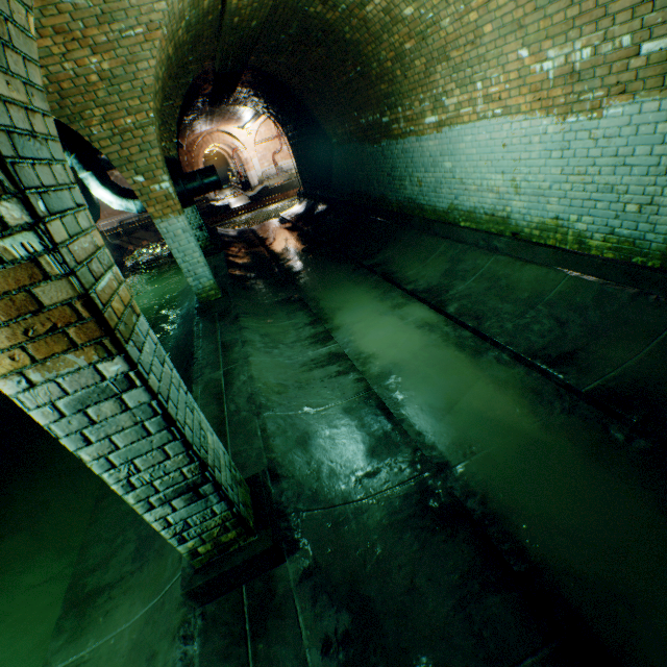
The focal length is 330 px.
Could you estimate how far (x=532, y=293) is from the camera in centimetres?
453

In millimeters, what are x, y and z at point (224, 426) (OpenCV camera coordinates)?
(-1181, 1012, 3617)

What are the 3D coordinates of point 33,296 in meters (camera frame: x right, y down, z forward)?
(-1.10, -0.14, 1.22)

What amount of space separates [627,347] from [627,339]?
0.35ft

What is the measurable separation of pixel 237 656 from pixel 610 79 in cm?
556

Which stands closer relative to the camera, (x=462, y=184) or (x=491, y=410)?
(x=491, y=410)

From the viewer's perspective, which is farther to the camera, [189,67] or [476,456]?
[189,67]

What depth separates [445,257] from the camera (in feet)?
20.4

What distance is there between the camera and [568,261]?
14.3 feet

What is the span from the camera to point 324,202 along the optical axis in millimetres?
13172

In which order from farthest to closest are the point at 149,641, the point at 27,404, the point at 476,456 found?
the point at 476,456 → the point at 149,641 → the point at 27,404

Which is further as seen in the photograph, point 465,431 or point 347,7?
point 347,7

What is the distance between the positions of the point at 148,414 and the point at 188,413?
333mm

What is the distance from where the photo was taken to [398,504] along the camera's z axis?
107 inches

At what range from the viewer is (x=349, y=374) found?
4.36 meters

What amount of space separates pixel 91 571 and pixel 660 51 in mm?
6710

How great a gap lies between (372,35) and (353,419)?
6.34 m

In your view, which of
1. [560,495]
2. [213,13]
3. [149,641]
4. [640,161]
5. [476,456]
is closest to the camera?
[149,641]

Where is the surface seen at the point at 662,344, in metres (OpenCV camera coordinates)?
(3.19, 0.11, 3.24)

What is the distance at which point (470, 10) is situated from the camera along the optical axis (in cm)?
407

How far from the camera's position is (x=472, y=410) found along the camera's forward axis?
3.53 metres

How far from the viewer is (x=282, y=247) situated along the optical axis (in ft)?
36.5

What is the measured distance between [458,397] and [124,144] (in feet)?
18.9
